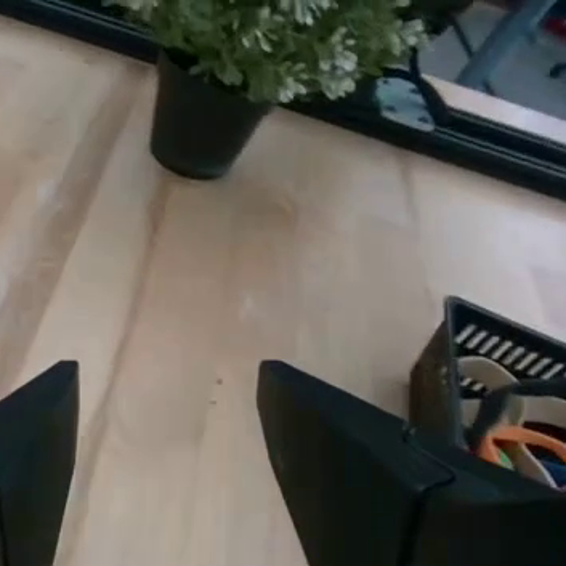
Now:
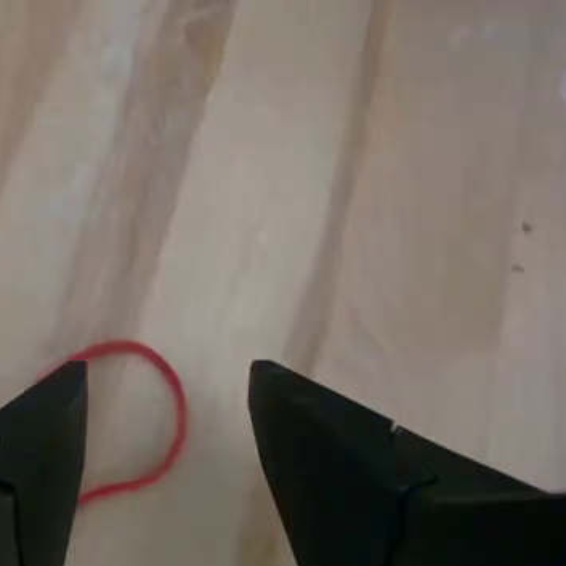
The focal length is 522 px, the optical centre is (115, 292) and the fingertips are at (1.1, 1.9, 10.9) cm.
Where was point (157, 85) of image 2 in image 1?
[19, 298]
